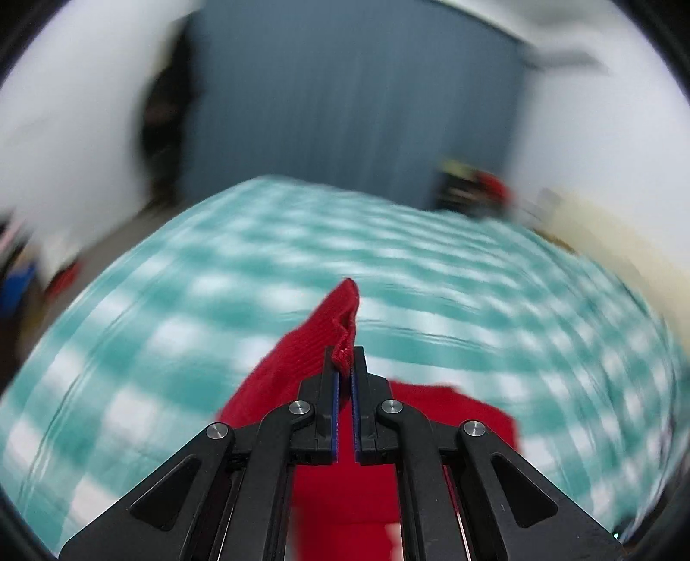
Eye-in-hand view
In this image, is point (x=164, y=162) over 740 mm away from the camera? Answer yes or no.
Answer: Yes
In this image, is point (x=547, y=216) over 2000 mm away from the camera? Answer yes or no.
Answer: No
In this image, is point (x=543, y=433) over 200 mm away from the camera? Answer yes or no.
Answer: Yes
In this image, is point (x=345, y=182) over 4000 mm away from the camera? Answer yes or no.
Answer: No
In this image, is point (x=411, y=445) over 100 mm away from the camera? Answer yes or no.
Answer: No
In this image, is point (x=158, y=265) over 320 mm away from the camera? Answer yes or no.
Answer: Yes
